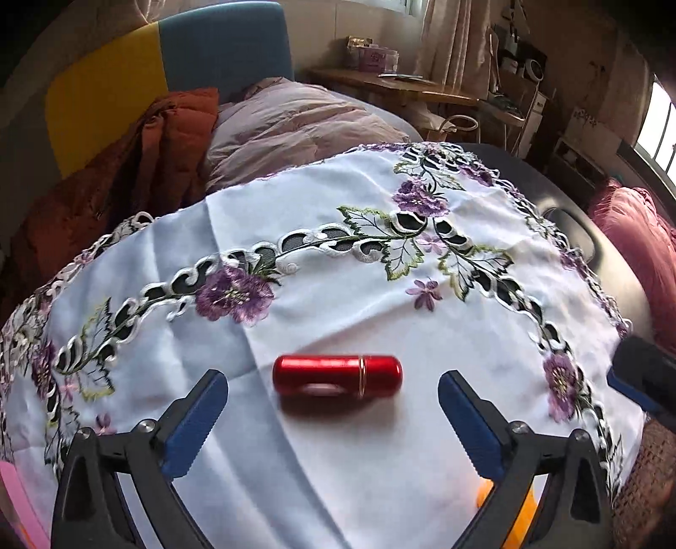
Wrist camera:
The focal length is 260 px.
true distance the spot at pixel (502, 239) to the pinkish quilt at pixel (287, 122) (inches):
14
rust-coloured blanket pixel:
(126, 178)
measured depth of the embroidered white cloth at pixel (338, 236) (inches):
9
